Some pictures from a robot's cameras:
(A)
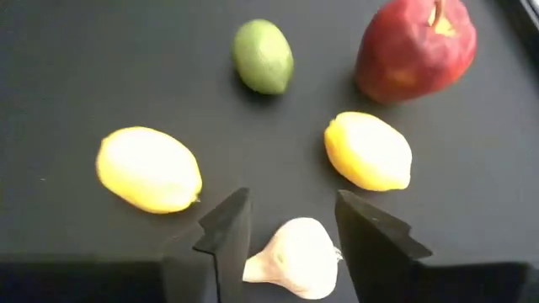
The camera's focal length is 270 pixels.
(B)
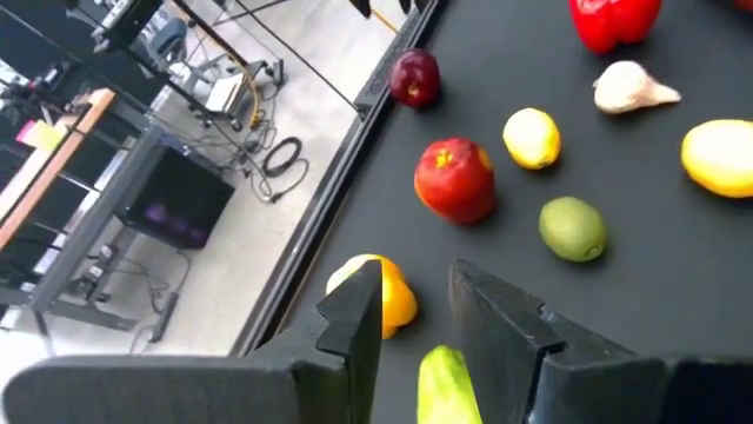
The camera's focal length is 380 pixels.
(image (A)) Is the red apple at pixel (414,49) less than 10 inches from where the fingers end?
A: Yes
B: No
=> A: Yes
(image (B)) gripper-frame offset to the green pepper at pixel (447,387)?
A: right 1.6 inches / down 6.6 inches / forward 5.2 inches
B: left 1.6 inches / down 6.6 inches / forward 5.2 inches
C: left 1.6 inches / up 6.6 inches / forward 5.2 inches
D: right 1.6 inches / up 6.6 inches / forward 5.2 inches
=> A: right 1.6 inches / down 6.6 inches / forward 5.2 inches
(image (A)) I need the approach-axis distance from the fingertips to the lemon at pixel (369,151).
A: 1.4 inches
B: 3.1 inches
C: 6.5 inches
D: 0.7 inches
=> B: 3.1 inches
